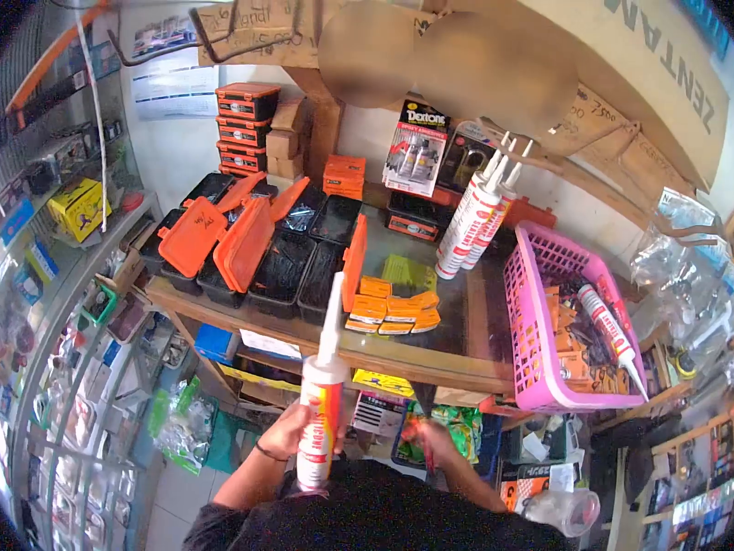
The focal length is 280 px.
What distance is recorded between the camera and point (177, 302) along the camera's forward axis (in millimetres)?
462

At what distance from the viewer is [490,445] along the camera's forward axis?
74.1cm

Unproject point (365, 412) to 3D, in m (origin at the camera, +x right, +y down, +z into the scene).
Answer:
(-0.006, 0.428, 0.810)

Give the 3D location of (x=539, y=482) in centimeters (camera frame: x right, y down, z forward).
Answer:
(55.2, 65.8, 58.8)

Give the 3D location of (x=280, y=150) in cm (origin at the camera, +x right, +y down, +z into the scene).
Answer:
(-18.0, -26.2, 52.9)

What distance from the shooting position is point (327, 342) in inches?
11.83

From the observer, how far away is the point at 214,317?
0.464 metres

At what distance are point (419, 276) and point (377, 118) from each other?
1.706 ft

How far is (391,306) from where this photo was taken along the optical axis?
0.428m

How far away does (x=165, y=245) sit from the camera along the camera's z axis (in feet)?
1.180

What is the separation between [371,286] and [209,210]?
32.5 cm

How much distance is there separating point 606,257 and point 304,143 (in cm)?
85.9

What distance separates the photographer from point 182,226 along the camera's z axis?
1.300ft

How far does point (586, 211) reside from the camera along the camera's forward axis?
0.570 m

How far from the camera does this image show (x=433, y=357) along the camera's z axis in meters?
0.491

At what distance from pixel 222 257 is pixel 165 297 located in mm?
246

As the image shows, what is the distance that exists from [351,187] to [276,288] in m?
0.272
